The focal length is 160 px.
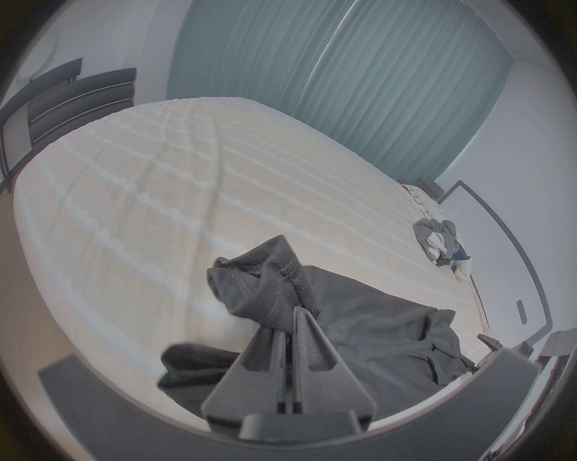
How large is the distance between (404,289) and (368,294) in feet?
0.50

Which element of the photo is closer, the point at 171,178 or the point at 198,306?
the point at 198,306

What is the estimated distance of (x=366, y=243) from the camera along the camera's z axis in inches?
12.69

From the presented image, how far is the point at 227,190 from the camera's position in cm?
24.8

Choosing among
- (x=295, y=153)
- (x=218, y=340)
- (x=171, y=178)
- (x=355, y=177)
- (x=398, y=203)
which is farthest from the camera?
(x=398, y=203)

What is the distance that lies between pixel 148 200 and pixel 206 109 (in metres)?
0.54

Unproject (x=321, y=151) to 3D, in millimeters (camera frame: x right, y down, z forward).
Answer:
(149, -359, 649)

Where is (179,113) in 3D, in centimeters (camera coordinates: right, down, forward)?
(-36.0, -38.9, 37.3)

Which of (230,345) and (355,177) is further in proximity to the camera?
(355,177)

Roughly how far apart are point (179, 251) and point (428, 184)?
6.761ft

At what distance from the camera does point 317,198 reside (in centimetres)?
35.2

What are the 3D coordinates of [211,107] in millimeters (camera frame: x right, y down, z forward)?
(-330, -528, 518)

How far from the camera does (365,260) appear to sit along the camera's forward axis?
0.935ft

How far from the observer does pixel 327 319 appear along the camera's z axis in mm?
171

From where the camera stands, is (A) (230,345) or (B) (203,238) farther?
(B) (203,238)

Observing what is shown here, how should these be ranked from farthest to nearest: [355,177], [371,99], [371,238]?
[371,99]
[355,177]
[371,238]

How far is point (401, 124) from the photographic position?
1085mm

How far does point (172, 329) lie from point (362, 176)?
0.84 m

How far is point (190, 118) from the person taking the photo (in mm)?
373

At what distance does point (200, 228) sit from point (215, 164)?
0.505ft

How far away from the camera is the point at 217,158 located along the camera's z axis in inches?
11.04

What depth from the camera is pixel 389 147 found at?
1.27 m

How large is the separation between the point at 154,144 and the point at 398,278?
1.978 ft
